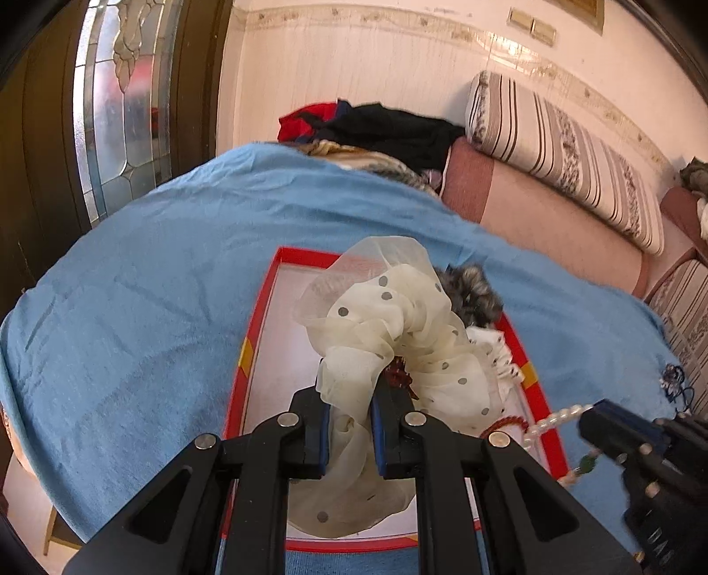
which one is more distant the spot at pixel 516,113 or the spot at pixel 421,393 spot at pixel 516,113
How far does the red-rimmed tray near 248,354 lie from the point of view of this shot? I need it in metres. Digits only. 0.189
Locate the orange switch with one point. not in the image
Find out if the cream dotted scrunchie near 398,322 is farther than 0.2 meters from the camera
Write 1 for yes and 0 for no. 0
